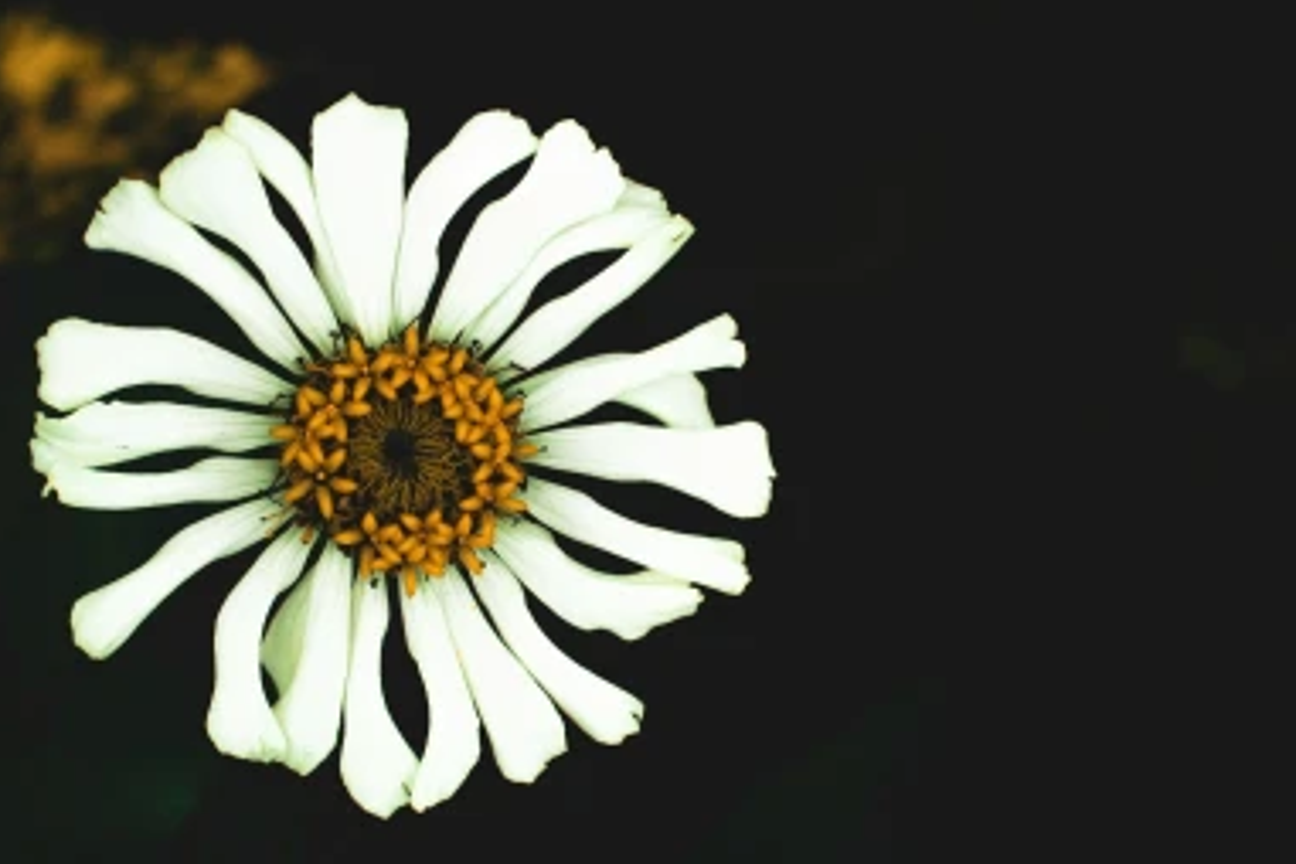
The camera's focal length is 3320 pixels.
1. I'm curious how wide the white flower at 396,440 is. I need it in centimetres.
4.9 cm.
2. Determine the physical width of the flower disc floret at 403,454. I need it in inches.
0.7 in.
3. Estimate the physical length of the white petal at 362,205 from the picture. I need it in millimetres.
16 mm.
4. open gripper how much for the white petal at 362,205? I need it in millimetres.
5 mm.
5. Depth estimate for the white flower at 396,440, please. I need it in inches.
8.8 in.
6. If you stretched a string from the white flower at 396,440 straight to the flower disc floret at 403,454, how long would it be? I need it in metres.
0.001 m.
